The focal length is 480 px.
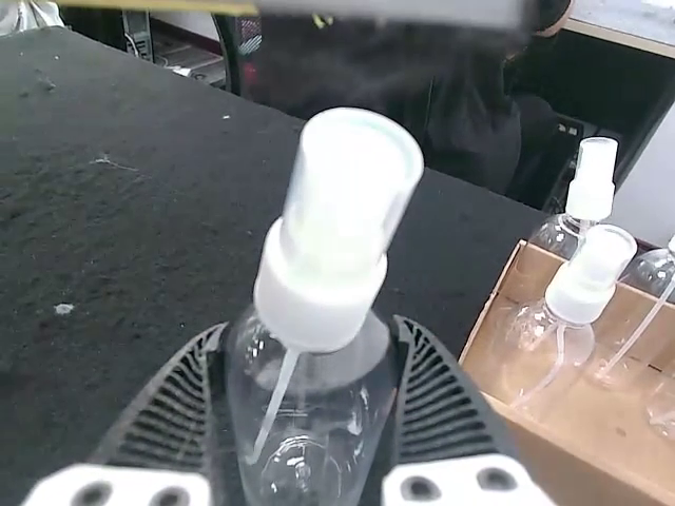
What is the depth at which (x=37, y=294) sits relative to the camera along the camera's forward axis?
0.985 feet

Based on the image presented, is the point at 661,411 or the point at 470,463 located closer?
the point at 470,463

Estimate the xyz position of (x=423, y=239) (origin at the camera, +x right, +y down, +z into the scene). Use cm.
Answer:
(7.3, -0.7, 37.8)

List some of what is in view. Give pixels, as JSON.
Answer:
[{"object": "clear spray bottle", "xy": [307, 422]}]

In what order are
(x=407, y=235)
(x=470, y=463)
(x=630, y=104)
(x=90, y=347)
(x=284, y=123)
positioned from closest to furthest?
(x=470, y=463)
(x=90, y=347)
(x=407, y=235)
(x=284, y=123)
(x=630, y=104)

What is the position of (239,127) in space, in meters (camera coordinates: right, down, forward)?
(-0.093, -0.124, 0.488)

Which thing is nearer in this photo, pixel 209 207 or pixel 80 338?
pixel 80 338

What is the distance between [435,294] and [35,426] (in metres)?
0.25

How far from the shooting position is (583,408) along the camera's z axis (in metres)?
0.30

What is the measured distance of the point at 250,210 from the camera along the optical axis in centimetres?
38.5

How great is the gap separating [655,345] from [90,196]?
423 mm

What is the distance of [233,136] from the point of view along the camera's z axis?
47.2cm

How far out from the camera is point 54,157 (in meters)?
0.42

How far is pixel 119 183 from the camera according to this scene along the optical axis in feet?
1.30

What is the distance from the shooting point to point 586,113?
120.8 centimetres

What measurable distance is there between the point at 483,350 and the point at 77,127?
16.18 inches

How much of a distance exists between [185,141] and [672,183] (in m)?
1.52

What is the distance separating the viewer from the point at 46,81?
51.8 cm
